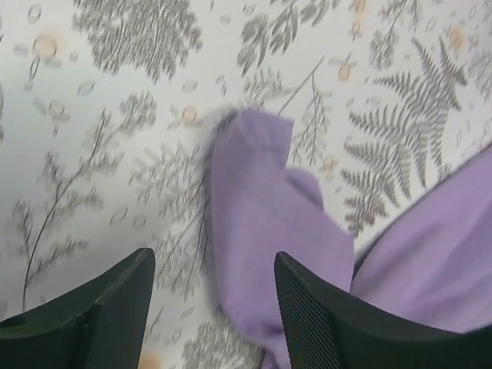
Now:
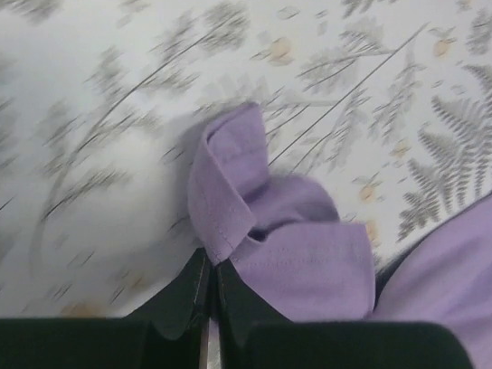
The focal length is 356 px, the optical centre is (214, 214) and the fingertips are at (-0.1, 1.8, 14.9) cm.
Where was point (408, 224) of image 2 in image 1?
[356, 225]
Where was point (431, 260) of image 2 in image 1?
[392, 252]
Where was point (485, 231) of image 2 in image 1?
[442, 217]
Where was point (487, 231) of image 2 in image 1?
[445, 215]
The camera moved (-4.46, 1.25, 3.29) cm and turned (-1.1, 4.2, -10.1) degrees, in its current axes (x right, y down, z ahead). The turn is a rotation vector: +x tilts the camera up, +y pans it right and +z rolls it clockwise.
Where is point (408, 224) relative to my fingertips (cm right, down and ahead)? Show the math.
Match in image 1: (356, 225)
Lens distortion: small
Corrected for the turn = (356, 225) rotated by (1.1, -4.2, 10.1) degrees = (323, 240)
Shift in x = 323 - 408 = -85 px
Pixels from centre = 323 - 214 = 109 px
Depth = (focal length * move right - pixels from centre * move ahead) / shift = (356 * (-4.46) - 109 * 3.29) / (-85) = (-1587.76 - 358.61) / (-85) = -1946.37 / (-85) = 22.9 cm
Right of the camera = (x - centre x) * depth / focal length = (408 - 214) * 22.9 / 356 = 12.5 cm
Down from the camera = (y - centre y) * depth / focal length = (224 - 214) * 22.9 / 356 = 0.6 cm
Offset = (right, down, depth) - fingertips = (12.5, 0.6, 22.9) - (-0.1, 1.8, 14.9) = (12.6, -1.2, 8.0) cm
Between the fingers? no
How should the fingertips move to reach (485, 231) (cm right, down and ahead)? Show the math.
Match in image 1: (442, 217)
Lens distortion: small
Corrected for the turn = (442, 217) rotated by (1.1, -4.2, 10.1) degrees = (403, 246)
Shift in x = 403 - 485 = -82 px
Pixels from centre = 403 - 214 = 189 px
Depth = (focal length * move right - pixels from centre * move ahead) / shift = (356 * (-4.46) - 189 * 3.29) / (-82) = (-1587.76 - 621.81) / (-82) = -2209.57 / (-82) = 26.9 cm
Right of the camera ≈ 20.8 cm
Down from the camera ≈ 1.3 cm
Offset = (right, down, depth) - fingertips = (20.8, 1.3, 26.9) - (-0.1, 1.8, 14.9) = (20.9, -0.5, 12.0) cm
Between the fingers? no
